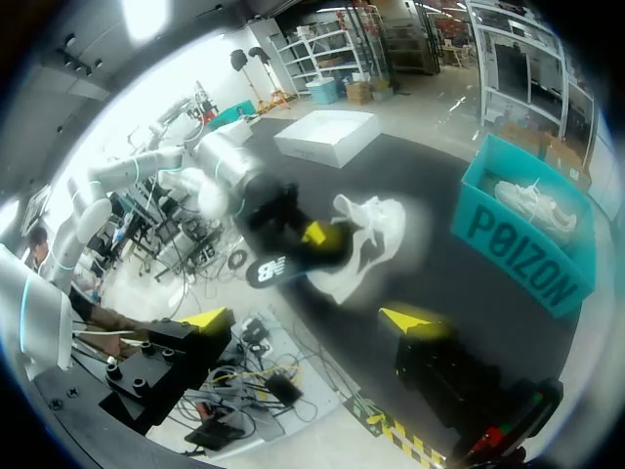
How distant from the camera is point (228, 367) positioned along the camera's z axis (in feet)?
3.125

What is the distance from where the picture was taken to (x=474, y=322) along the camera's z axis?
283 millimetres

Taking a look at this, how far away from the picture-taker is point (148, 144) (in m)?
1.146

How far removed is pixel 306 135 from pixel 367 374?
2.632 feet

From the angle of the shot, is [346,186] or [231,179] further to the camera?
[346,186]

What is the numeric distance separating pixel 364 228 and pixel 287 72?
16.882 feet

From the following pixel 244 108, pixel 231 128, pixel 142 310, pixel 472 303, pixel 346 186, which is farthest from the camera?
pixel 142 310

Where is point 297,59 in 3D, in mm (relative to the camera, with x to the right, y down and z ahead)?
(-195, -4003, 3404)

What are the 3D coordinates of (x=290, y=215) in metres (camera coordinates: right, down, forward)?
(-0.030, -0.039, 0.398)

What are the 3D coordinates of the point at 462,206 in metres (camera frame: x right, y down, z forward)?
(0.331, -0.062, 0.342)

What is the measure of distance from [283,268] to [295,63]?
535.1 centimetres

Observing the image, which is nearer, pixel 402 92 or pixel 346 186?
pixel 346 186

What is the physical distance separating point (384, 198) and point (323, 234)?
27.5 cm

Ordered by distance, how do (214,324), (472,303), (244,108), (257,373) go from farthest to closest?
(244,108), (257,373), (472,303), (214,324)

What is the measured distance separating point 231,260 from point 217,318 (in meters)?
1.770

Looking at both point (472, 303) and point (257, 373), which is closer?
point (472, 303)

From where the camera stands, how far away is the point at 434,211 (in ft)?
1.536

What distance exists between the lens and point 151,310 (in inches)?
69.00

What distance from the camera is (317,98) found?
130.12 inches

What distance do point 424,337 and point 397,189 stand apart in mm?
566

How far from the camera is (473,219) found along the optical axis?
1.087ft

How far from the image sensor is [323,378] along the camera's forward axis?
0.897 metres

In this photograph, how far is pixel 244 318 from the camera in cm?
133.5
